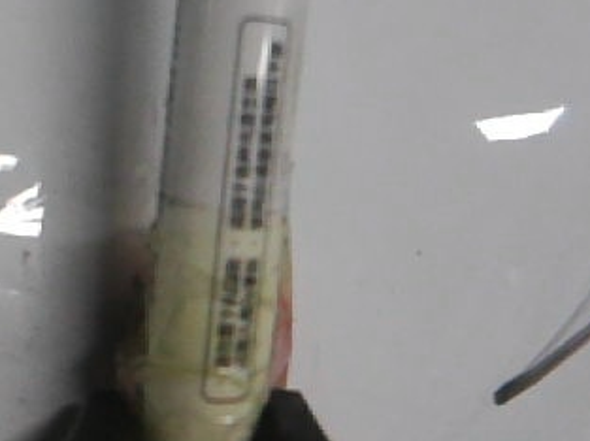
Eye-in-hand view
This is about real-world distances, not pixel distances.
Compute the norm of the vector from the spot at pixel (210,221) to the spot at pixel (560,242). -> approximately 95 mm
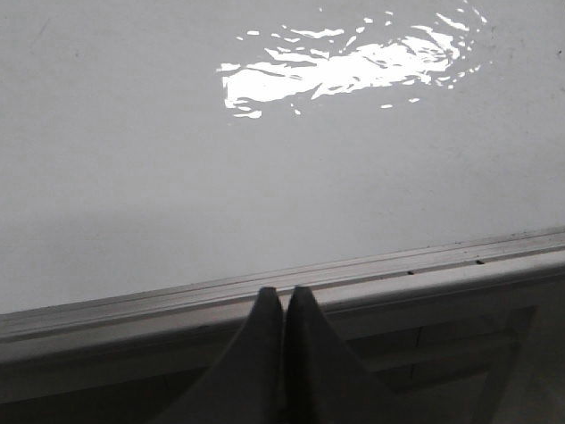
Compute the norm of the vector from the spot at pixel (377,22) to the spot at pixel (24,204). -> approximately 186 mm
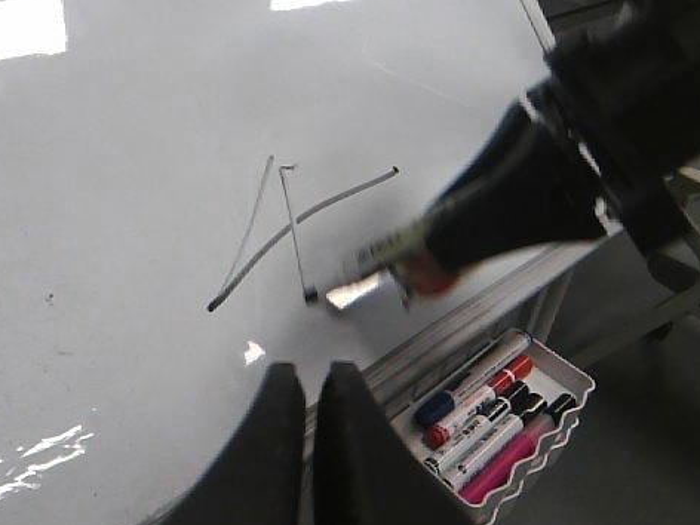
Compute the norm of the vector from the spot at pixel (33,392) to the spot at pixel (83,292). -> approximately 41 mm
